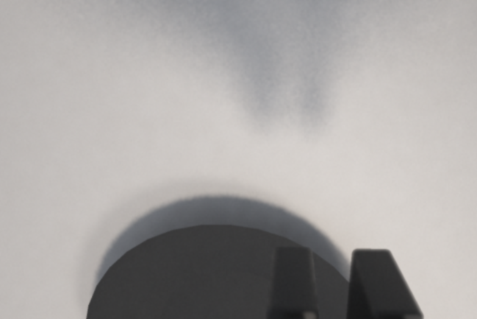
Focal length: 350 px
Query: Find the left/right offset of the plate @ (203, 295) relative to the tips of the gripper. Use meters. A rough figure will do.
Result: 0.06 m to the left
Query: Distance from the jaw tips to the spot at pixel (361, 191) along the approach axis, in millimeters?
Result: About 85 mm
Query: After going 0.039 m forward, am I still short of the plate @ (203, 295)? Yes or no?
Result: Yes
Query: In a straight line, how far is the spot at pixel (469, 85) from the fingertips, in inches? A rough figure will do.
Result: About 5 in
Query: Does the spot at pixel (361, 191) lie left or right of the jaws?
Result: Right
